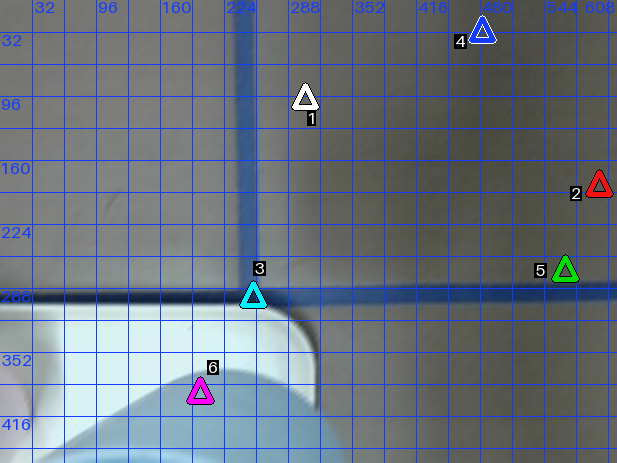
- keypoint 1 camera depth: 44.3cm
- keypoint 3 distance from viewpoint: 45.5cm
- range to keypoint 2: 44.8cm
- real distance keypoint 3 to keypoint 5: 16.3cm
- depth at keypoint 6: 19.8cm
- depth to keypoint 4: 43.9cm
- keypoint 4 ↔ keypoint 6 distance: 29.8cm
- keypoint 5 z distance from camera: 45.3cm
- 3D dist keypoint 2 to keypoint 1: 15.6cm
